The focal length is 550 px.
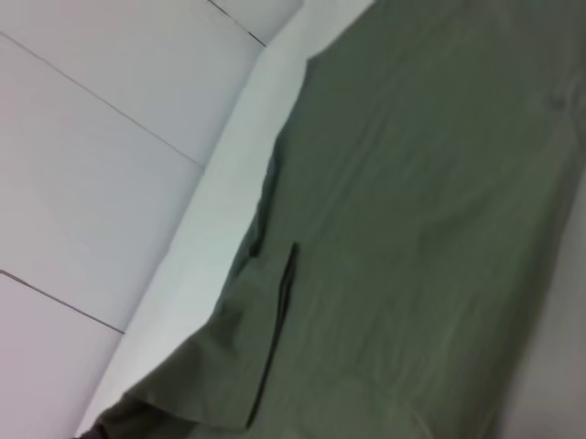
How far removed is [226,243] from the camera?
2.487 feet

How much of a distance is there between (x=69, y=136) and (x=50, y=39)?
194mm

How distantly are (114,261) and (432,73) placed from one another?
2.337 ft

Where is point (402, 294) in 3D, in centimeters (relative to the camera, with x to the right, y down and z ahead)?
(6.8, 4.7, 36.3)

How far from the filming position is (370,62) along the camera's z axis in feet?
2.152

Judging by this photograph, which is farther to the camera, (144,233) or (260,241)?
(144,233)

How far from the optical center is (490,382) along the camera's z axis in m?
0.276

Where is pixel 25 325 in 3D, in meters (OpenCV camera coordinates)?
(-0.436, 0.165, 0.894)

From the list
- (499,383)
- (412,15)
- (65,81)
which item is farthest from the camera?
(65,81)

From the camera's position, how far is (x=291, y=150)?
729 millimetres

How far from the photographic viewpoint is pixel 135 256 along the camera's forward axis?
1036 mm

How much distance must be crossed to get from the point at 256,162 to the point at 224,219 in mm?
102

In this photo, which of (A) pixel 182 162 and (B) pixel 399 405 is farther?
(A) pixel 182 162

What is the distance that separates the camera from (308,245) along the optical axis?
20.49 inches

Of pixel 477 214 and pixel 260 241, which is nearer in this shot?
pixel 477 214

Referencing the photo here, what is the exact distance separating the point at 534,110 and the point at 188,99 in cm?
95.6

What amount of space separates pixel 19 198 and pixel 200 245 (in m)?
0.328

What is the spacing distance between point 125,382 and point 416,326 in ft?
1.906

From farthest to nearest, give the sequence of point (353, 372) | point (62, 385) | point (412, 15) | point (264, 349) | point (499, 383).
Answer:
point (62, 385) → point (412, 15) → point (264, 349) → point (353, 372) → point (499, 383)

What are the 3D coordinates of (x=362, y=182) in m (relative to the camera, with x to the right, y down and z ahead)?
(0.057, -0.036, 0.497)

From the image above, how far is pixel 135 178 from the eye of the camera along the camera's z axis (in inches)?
42.40

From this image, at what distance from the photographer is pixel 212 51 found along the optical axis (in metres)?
1.266

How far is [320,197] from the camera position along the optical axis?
55.8cm
